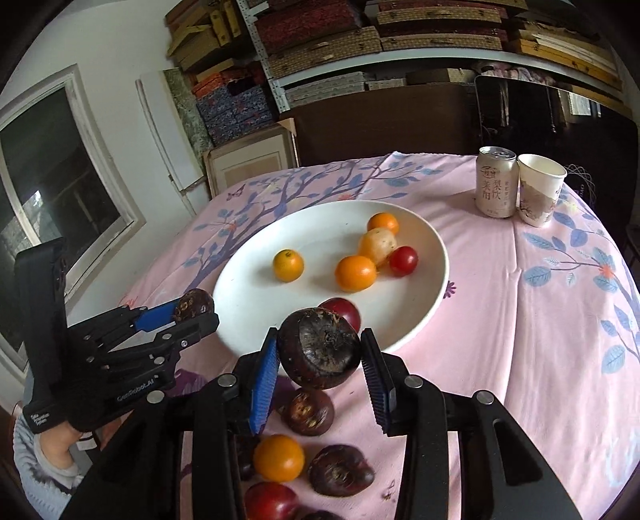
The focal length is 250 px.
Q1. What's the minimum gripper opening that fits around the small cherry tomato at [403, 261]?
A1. Approx. 1.2 inches

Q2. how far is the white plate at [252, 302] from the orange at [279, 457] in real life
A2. Approx. 7.2 inches

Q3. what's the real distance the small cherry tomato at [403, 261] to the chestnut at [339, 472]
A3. Approx. 7.6 inches

